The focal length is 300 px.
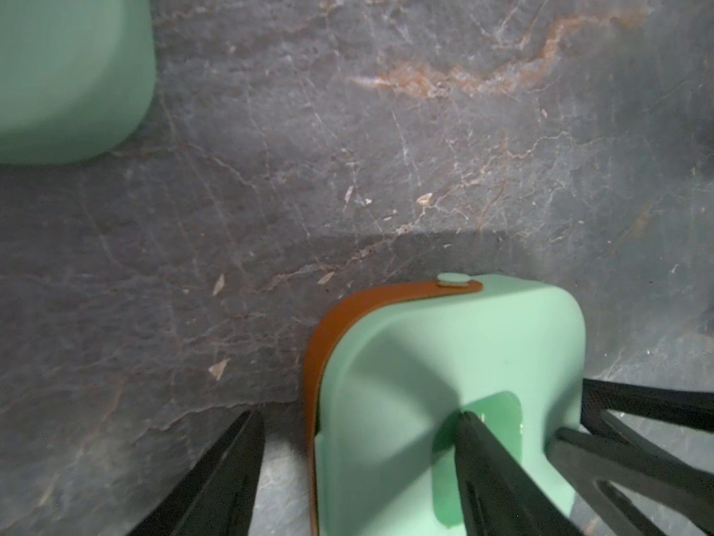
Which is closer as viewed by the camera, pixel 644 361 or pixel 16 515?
pixel 16 515

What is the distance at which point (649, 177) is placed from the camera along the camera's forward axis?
17.5 centimetres

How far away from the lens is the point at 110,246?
3.03 inches

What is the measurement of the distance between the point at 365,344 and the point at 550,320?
7.4 centimetres

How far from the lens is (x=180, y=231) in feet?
0.27

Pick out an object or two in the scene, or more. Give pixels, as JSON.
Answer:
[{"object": "brown strap", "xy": [325, 334]}]

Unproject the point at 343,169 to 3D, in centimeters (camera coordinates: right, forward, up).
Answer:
(-0.4, 10.0, 3.1)

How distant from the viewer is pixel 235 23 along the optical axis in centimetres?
8.2

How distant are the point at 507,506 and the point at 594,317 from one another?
14.5 centimetres

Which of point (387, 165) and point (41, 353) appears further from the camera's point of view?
point (387, 165)

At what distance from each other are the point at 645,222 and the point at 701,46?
110 mm

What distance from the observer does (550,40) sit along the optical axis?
0.13 metres

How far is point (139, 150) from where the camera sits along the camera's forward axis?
3.03 inches

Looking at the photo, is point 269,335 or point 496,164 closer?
point 269,335

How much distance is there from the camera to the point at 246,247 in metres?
0.09

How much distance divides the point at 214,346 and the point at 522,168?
13.9 centimetres

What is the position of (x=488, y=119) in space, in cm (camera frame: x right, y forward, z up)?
(5.4, 12.2, 5.7)

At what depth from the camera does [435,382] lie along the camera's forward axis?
0.09m
